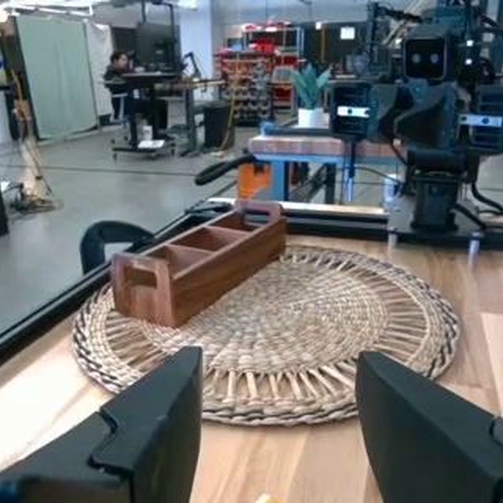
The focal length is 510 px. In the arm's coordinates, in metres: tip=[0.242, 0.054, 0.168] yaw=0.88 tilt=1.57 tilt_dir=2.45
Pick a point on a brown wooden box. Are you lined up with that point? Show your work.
Brown wooden box: pixel (168, 282)
Spot straight below the gripper: below the image
Error right in the image ≈ -0.082 m
Error up in the image ≈ 0.345 m
Image right, in the arm's axes = (cos(yaw), sin(yaw)) = (cos(0.88), sin(0.88)) = (0.637, 0.771)
Image up, in the arm's axes = (-sin(yaw), cos(yaw)) = (-0.771, 0.637)
Move = error right * image right + error up * image up = -0.082 * (0.637, 0.771) + 0.345 * (-0.771, 0.637) = (-0.318, 0.157) m
Target = tip + move = (0.242, 0.054) + (-0.318, 0.157) = (-0.076, 0.211) m
Length of the move = sqrt((-0.318)^2 + 0.157^2) = 0.355 m
Lined up (within 0.02 m)? 0.355 >= 0.02, so no
